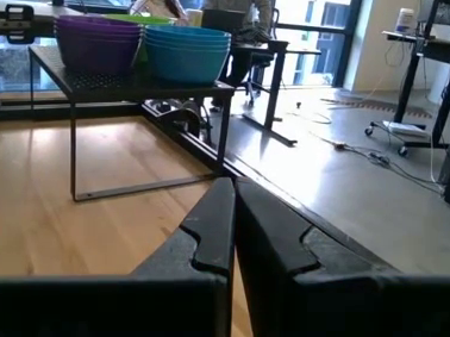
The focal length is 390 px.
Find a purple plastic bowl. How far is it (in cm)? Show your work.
Pixel: (91, 56)
Opposite edges: (60, 55), (134, 58)
Size in the image = sqrt((134 - 60)^2 + (58 - 55)^2) = 74 px
True size ≈ 9.7 cm
Depth = focal length * true size / size in the image = 390 * 9.7 / 74 = 51.1 cm
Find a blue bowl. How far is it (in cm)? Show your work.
Pixel: (191, 67)
Opposite edges: (149, 62), (221, 68)
Size in the image = sqrt((221 - 149)^2 + (68 - 62)^2) = 72 px
True size ≈ 9.6 cm
Depth = focal length * true size / size in the image = 390 * 9.6 / 72 = 52.0 cm
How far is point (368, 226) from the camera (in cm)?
207.1
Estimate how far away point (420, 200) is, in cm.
244.5
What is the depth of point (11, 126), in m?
0.663
